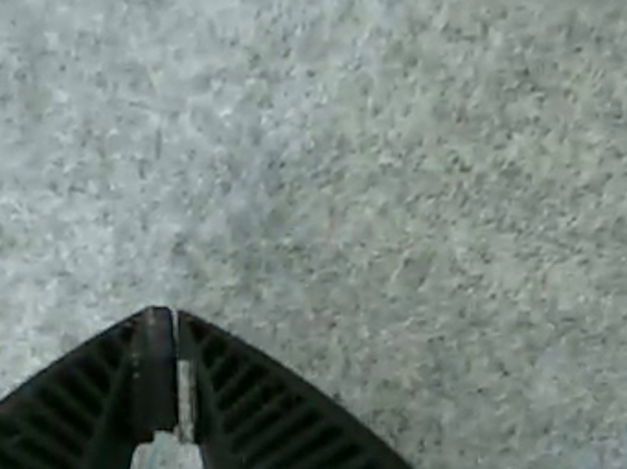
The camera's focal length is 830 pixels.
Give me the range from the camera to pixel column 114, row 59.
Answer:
12.1 centimetres
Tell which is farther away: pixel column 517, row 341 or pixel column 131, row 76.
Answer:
pixel column 517, row 341
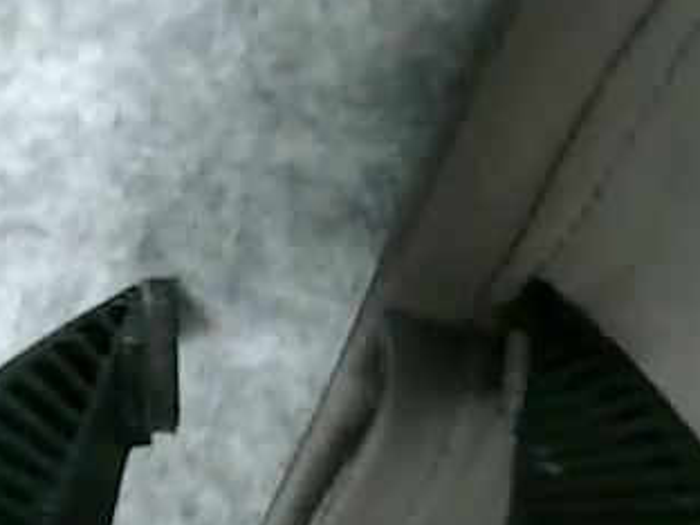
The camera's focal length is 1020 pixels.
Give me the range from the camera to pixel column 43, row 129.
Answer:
9.7 centimetres
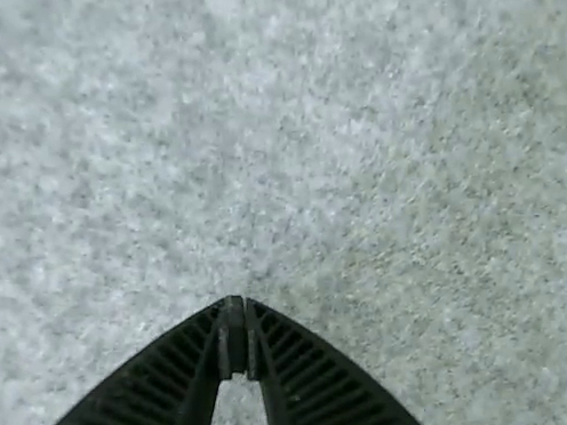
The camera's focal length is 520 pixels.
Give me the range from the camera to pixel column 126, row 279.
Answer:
12.3 centimetres
